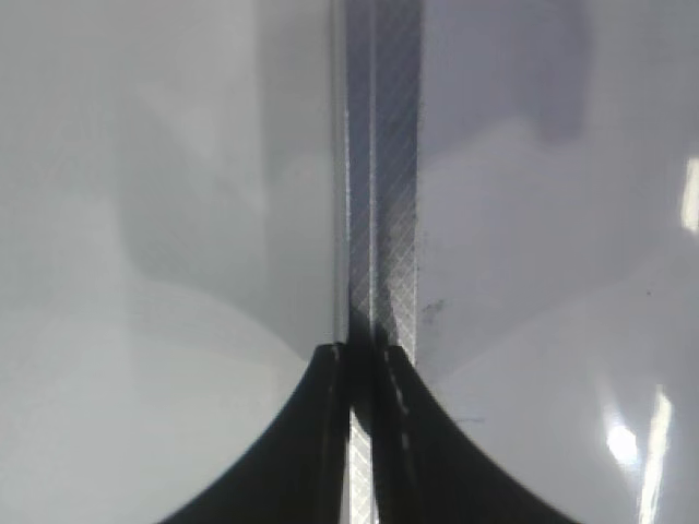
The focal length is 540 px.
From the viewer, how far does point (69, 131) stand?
4.58 inches

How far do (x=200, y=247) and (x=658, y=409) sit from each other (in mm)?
134

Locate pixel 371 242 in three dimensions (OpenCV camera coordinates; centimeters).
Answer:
(0.5, 0.0, 12.8)

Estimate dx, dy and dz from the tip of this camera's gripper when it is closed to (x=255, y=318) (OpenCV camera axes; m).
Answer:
(-0.026, -0.013, 0.013)

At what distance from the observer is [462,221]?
13.2cm

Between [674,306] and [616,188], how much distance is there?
0.039m

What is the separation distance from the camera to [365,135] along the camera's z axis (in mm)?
123

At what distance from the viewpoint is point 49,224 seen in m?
0.120

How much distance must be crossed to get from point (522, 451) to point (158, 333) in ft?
0.336

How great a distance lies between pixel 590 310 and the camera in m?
0.143

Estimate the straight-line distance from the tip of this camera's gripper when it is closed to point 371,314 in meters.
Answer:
0.018

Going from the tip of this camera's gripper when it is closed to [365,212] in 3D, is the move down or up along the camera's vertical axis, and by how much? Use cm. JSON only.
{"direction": "up", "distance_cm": 3.9}

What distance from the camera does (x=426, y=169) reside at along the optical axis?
12.8 cm

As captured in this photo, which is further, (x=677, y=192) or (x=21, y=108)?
(x=677, y=192)

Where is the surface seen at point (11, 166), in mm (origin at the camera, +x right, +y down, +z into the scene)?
(-72, -17, 116)

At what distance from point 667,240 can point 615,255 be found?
0.048 feet

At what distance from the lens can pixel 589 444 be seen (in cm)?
15.3

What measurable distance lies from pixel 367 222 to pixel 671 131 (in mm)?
79

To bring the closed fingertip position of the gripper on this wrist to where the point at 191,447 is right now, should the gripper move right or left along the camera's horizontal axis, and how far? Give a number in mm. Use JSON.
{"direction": "left", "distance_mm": 43}

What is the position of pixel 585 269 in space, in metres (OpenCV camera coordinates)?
(0.061, 0.006, 0.140)

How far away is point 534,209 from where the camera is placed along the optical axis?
0.134m

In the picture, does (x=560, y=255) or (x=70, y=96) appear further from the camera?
(x=560, y=255)

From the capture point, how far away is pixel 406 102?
0.404ft

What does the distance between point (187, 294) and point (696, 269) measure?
13.2cm
